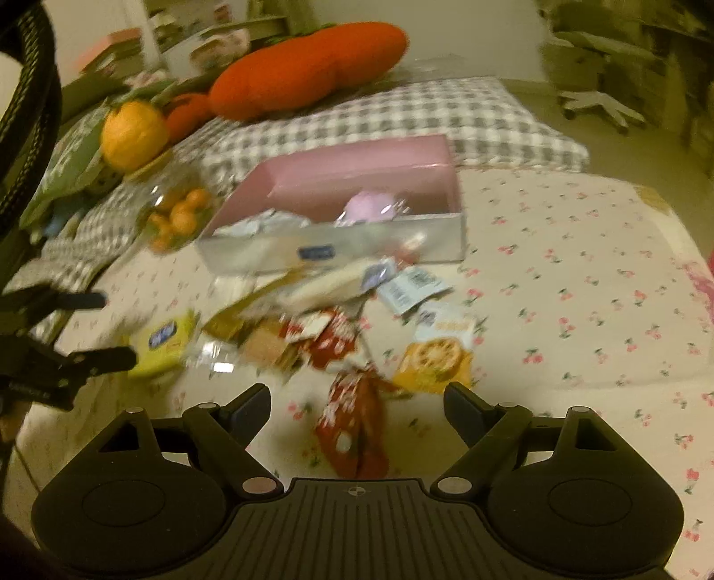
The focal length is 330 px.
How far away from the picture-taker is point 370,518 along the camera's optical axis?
0.048m

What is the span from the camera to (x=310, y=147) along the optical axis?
0.422 meters

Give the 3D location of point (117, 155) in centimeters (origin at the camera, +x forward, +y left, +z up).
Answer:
(30.4, 30.2, 19.3)

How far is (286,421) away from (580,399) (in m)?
0.192

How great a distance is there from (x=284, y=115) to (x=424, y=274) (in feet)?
1.293

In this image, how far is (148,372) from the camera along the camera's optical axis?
0.250 metres

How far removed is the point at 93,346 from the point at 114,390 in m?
0.108

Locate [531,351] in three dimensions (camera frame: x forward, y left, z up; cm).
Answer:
(20.2, -11.7, -2.9)

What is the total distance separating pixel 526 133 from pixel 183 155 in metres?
0.621

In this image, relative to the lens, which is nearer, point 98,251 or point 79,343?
point 79,343

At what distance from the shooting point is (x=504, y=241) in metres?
0.278

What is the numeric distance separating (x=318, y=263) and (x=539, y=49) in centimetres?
223.4

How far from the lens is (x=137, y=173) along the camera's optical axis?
1.105 ft

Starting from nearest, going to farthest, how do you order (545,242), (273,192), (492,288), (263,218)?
(492,288) < (545,242) < (263,218) < (273,192)

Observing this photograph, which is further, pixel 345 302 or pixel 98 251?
pixel 98 251

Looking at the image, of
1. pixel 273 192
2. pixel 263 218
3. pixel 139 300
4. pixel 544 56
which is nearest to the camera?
pixel 263 218

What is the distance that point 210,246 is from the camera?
29.6 centimetres

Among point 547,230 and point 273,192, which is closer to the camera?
point 547,230

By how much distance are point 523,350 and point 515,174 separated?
0.841 feet

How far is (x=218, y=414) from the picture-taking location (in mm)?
95

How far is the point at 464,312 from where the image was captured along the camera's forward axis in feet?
0.775

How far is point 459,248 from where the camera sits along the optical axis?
25.9 cm

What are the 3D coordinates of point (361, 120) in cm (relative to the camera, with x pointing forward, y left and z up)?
(40.6, -0.4, 25.8)
